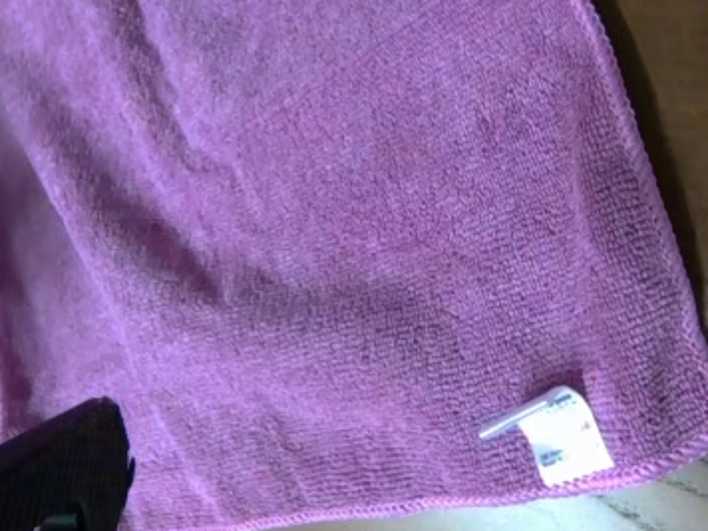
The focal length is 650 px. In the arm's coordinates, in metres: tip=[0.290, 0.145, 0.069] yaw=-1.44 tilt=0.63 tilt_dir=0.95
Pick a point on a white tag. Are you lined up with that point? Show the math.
White tag: at (553, 418)
Going straight down, the gripper lands at: (579, 350)
Error right in the picture: about -0.006 m
Error up in the picture: about -0.017 m
Picture right, in the arm's axes = (cos(yaw), sin(yaw)) = (cos(-1.44), sin(-1.44)) = (0.130, -0.991)
Picture up, in the arm's axes = (-sin(yaw), cos(yaw)) = (0.991, 0.130)
Move = error right * picture right + error up * picture up = -0.006 * (0.130, -0.991) + (-0.017) * (0.991, 0.130) = (-0.018, 0.004) m
New position = tip + move = (0.290, 0.145) + (-0.018, 0.004) = (0.272, 0.149) m
Distance to move = sqrt((-0.018)^2 + 0.004^2) = 0.018 m
Lined up (within 0.02 m)? 0.018 < 0.02, so yes
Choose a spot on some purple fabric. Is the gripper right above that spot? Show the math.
Purple fabric: at (325, 241)
Going straight down, the gripper lands at: (579, 350)
Error right in the picture: about -0.080 m
Error up in the picture: about 0.026 m
Picture right, in the arm's axes = (cos(yaw), sin(yaw)) = (cos(-1.44), sin(-1.44)) = (0.130, -0.991)
Picture up, in the arm's axes = (-sin(yaw), cos(yaw)) = (0.991, 0.130)
Move = error right * picture right + error up * picture up = -0.080 * (0.130, -0.991) + 0.026 * (0.991, 0.130) = (0.015, 0.083) m
New position = tip + move = (0.290, 0.145) + (0.015, 0.083) = (0.305, 0.228) m
Distance to move = sqrt(0.015^2 + 0.083^2) = 0.084 m
Lined up (within 0.02 m)? 0.084 >= 0.02, so no
